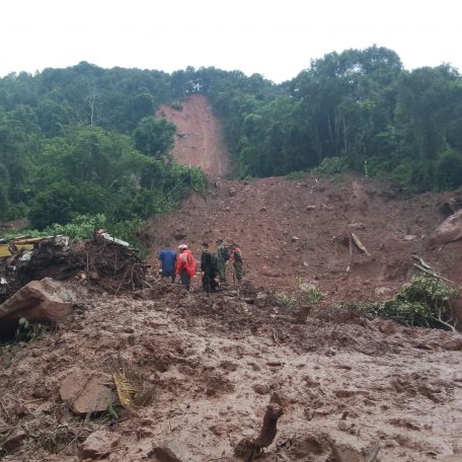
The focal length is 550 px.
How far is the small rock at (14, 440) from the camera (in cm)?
456.6
